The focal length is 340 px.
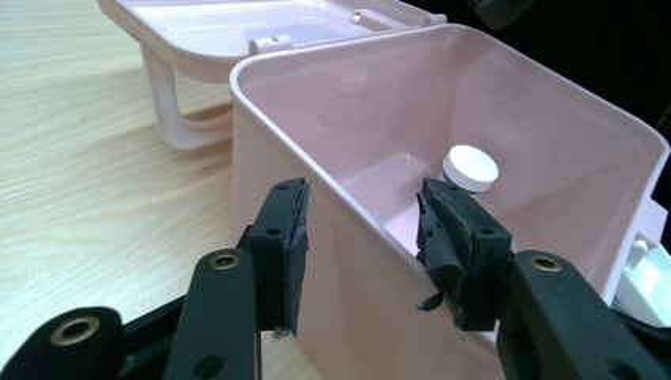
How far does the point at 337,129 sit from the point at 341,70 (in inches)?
1.85

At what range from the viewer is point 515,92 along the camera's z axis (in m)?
0.255

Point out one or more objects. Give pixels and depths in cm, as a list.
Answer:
- bottle cap (470, 168): 25.9 cm

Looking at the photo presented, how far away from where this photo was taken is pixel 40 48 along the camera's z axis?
316mm

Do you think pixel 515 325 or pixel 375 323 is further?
pixel 375 323

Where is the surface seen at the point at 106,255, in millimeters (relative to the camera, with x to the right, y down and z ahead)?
(-135, 40, 202)

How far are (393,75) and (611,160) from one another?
158mm

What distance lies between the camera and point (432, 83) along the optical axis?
28.7 centimetres

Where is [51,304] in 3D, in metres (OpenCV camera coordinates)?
(-0.148, 0.061, 0.178)

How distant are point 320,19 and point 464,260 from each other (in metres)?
0.305

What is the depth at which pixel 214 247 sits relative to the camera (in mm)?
224

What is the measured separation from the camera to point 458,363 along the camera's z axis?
8.7 centimetres

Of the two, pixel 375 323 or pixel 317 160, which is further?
pixel 317 160

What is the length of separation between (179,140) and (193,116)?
0.057 meters

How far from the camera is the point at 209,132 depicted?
277mm

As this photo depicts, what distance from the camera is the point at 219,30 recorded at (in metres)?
0.266

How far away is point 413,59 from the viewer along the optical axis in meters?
0.252
